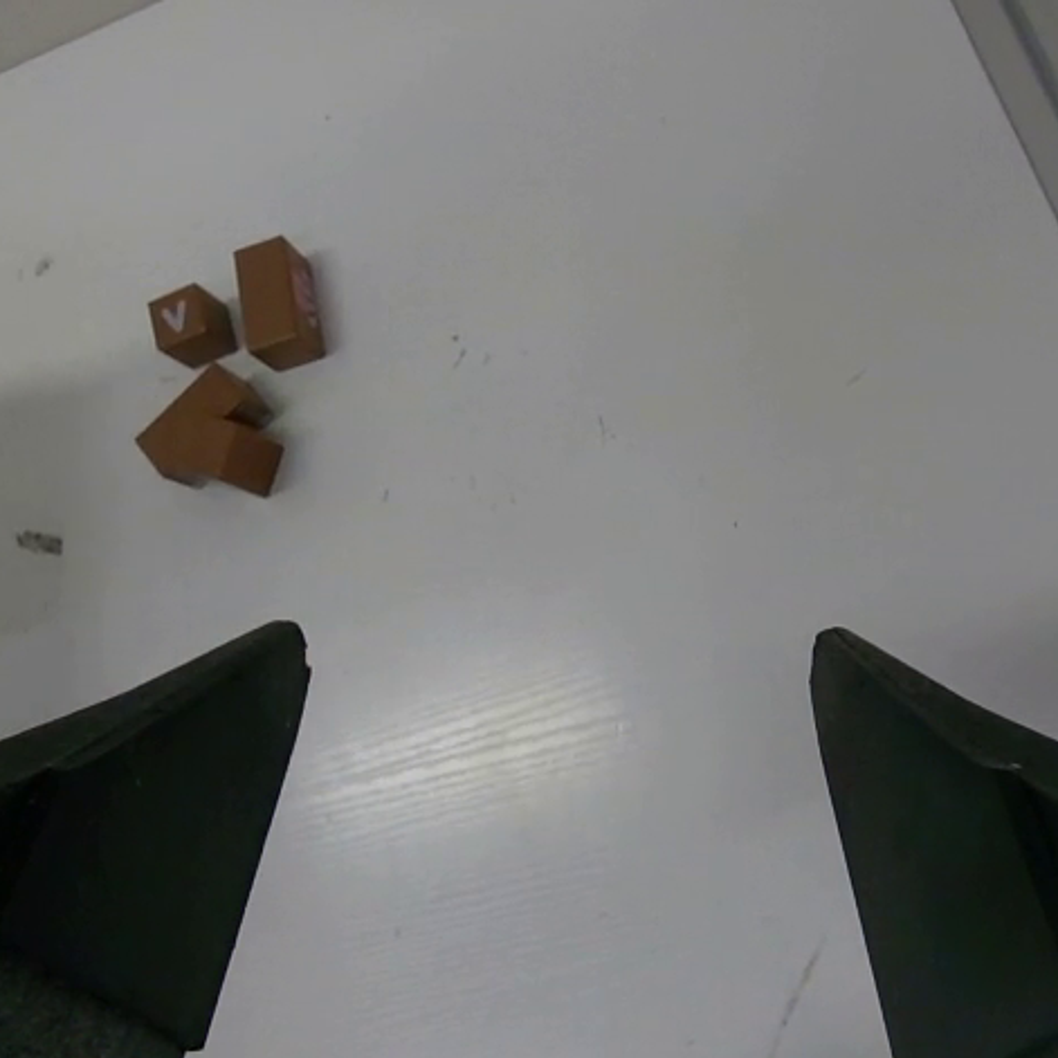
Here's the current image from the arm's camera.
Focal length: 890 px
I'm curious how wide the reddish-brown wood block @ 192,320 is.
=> 1.6 in
